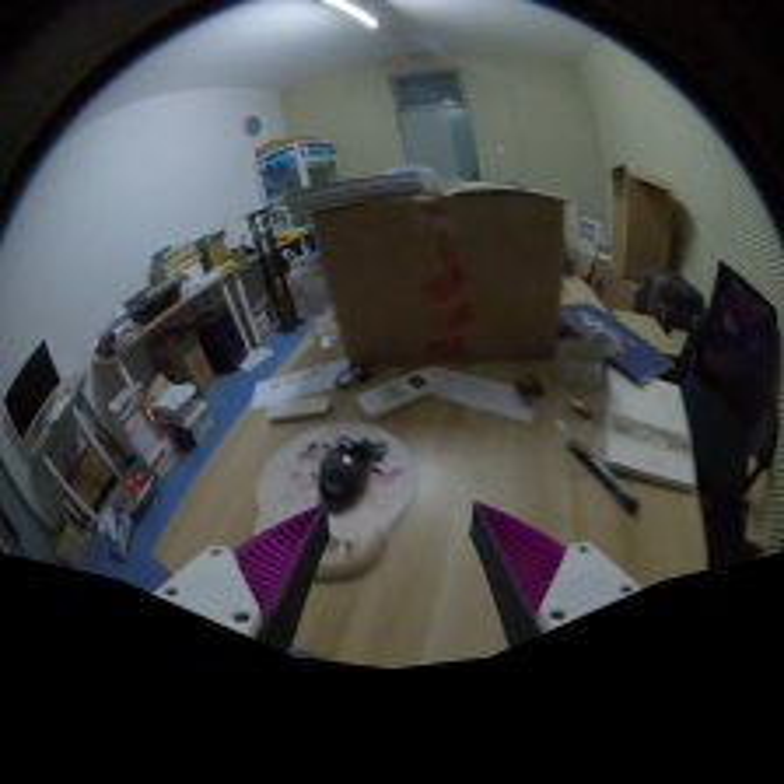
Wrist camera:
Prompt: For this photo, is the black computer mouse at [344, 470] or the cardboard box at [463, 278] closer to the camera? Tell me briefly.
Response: The black computer mouse, by the look of it.

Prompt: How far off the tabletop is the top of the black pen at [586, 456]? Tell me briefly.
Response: Its top is 1.6 cm up.

